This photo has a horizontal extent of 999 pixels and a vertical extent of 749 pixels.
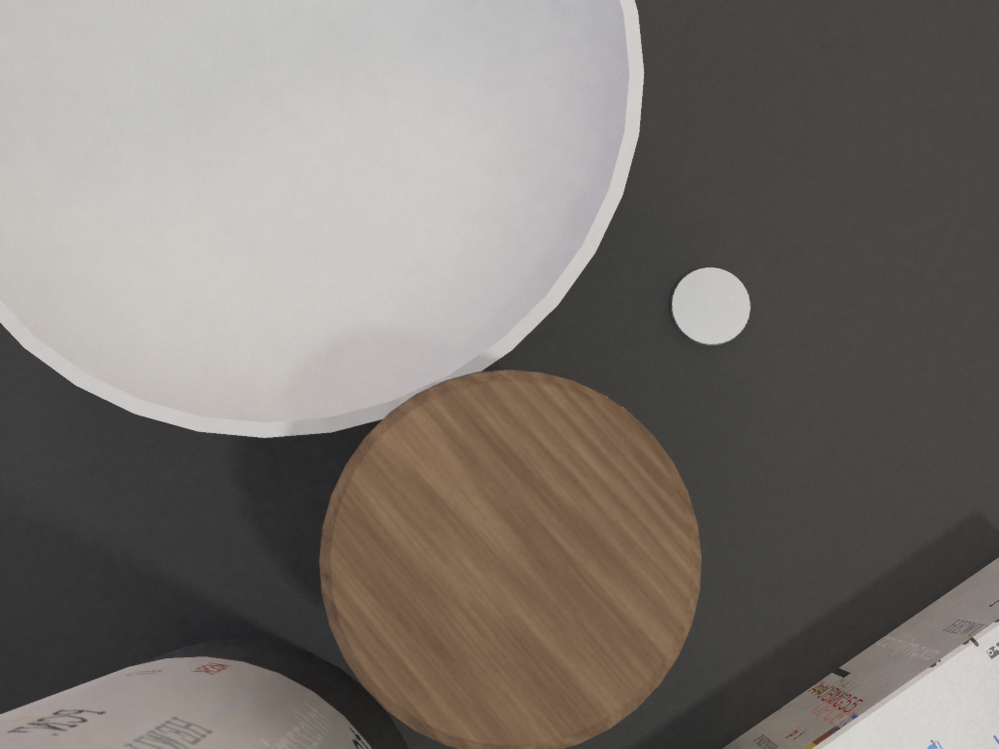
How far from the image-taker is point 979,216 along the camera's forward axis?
11.35 inches

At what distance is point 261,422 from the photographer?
234mm

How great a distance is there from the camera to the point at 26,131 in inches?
10.50

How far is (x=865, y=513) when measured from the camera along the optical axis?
0.279 meters

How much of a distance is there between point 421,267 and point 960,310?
0.130m

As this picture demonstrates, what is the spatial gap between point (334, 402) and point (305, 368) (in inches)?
0.80

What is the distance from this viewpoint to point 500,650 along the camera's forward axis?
180 millimetres

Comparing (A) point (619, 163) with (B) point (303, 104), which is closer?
(A) point (619, 163)

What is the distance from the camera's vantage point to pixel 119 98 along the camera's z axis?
0.283 metres

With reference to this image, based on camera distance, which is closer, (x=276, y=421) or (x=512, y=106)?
(x=276, y=421)

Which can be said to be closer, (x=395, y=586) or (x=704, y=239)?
(x=395, y=586)

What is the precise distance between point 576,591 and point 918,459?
13.3 centimetres

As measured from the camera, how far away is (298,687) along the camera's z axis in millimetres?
232

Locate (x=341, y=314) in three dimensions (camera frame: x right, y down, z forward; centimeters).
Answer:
(-3.7, -1.4, 27.8)

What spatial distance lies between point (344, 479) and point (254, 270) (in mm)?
112

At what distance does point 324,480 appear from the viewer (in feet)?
0.921

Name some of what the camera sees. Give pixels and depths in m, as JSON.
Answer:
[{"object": "coin", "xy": [710, 306], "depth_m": 0.284}]

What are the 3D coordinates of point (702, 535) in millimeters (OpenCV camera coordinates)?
(48, 38, 279)
